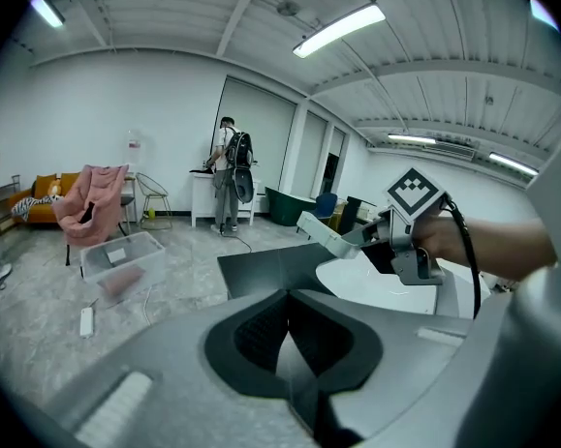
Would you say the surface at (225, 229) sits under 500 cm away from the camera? yes
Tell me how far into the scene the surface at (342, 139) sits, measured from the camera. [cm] 375.8 cm
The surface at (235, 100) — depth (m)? 2.112 m
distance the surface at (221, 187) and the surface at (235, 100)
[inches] 70.7 in
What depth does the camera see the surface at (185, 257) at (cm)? 135.2 cm
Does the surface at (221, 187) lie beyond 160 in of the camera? no
